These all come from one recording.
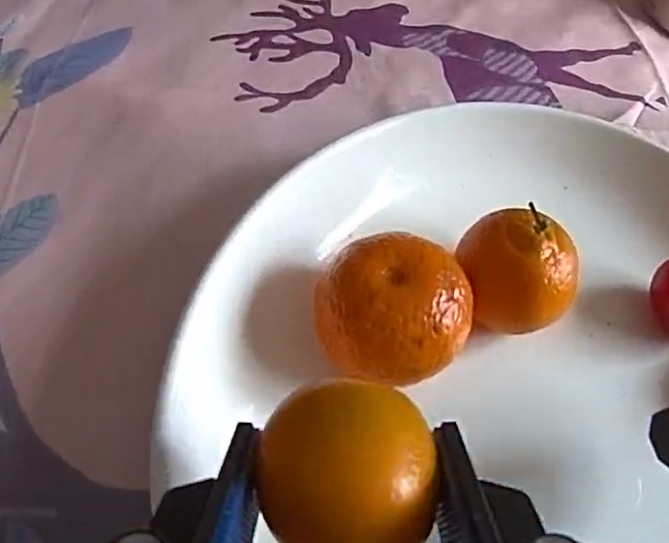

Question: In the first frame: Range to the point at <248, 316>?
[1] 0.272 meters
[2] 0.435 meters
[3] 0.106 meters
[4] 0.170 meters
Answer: 4

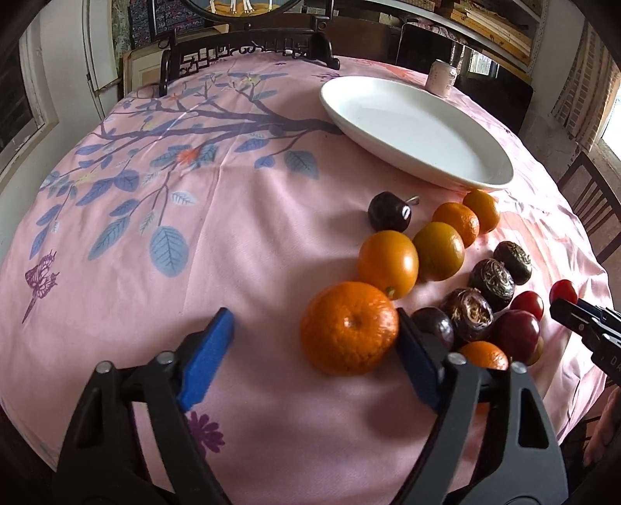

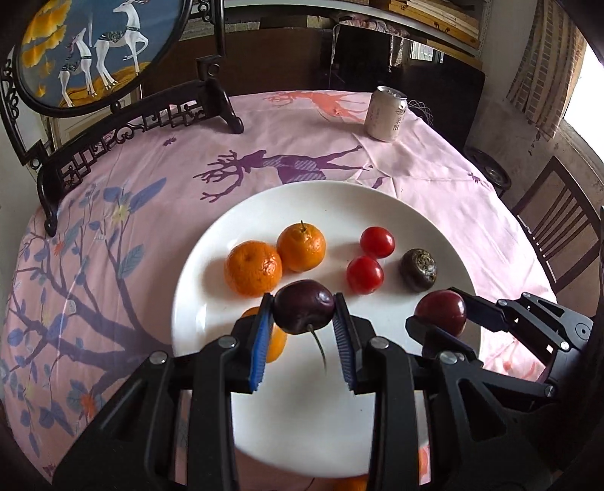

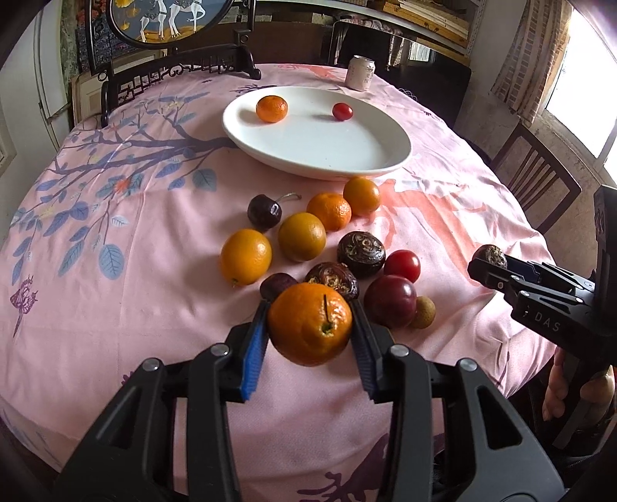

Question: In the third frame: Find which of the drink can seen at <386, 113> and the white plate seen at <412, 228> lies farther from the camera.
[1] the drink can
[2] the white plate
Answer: 1

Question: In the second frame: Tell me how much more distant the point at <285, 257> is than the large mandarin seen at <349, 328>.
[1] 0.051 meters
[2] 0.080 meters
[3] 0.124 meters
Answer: 1

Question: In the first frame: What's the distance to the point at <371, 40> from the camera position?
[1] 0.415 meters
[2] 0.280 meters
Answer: 2

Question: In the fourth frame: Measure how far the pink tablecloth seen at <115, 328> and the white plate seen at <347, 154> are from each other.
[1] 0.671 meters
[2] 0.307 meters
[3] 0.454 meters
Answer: 2

